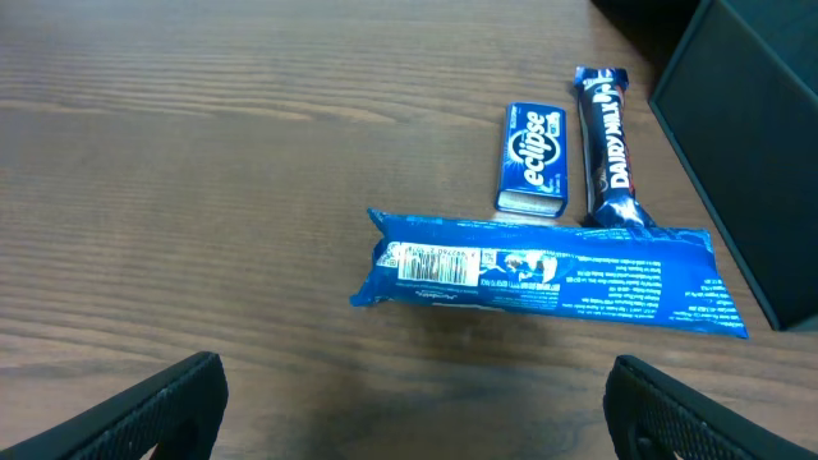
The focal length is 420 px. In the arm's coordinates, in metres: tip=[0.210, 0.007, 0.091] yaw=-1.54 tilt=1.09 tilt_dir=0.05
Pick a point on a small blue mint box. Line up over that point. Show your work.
Small blue mint box: pixel (532, 189)
Spot straight below the gripper: (412, 449)
Gap right in the picture: about 0.066 m
Gap up in the picture: about 0.129 m
Picture right, in the arm's axes = (cos(yaw), sin(yaw)) = (cos(-1.54), sin(-1.54)) = (0.031, -1.000)
Picture up, in the arm's axes = (-sin(yaw), cos(yaw)) = (1.000, 0.031)
Move = gap right * picture right + gap up * picture up = 0.066 * (0.031, -1.000) + 0.129 * (1.000, 0.031) = (0.131, -0.062) m
New position = tip + move = (0.210, 0.007) + (0.131, -0.062) = (0.341, -0.055) m
Length of the move = sqrt(0.131^2 + (-0.062)^2) = 0.145 m
Lined up before the move (within 0.02 m)? 0.145 >= 0.02, so no
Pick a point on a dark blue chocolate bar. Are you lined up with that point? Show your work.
Dark blue chocolate bar: pixel (615, 208)
Spot straight below the gripper: (412, 449)
Gap right in the picture: about 0.108 m
Gap up in the picture: about 0.113 m
Picture right, in the arm's axes = (cos(yaw), sin(yaw)) = (cos(-1.54), sin(-1.54)) = (0.031, -1.000)
Picture up, in the arm's axes = (-sin(yaw), cos(yaw)) = (1.000, 0.031)
Move = gap right * picture right + gap up * picture up = 0.108 * (0.031, -1.000) + 0.113 * (1.000, 0.031) = (0.116, -0.104) m
New position = tip + move = (0.210, 0.007) + (0.116, -0.104) = (0.326, -0.097) m
Length of the move = sqrt(0.116^2 + (-0.104)^2) = 0.156 m
Lined up (within 0.02 m)? 0.156 >= 0.02, so no
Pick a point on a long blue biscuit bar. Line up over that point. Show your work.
Long blue biscuit bar: pixel (626, 275)
Spot straight below the gripper: (412, 449)
Gap right in the picture: about 0.095 m
Gap up in the picture: about 0.065 m
Picture right, in the arm's axes = (cos(yaw), sin(yaw)) = (cos(-1.54), sin(-1.54)) = (0.031, -1.000)
Picture up, in the arm's axes = (-sin(yaw), cos(yaw)) = (1.000, 0.031)
Move = gap right * picture right + gap up * picture up = 0.095 * (0.031, -1.000) + 0.065 * (1.000, 0.031) = (0.068, -0.093) m
New position = tip + move = (0.210, 0.007) + (0.068, -0.093) = (0.278, -0.086) m
Length of the move = sqrt(0.068^2 + (-0.093)^2) = 0.115 m
Lined up before the move (within 0.02 m)? 0.115 >= 0.02, so no
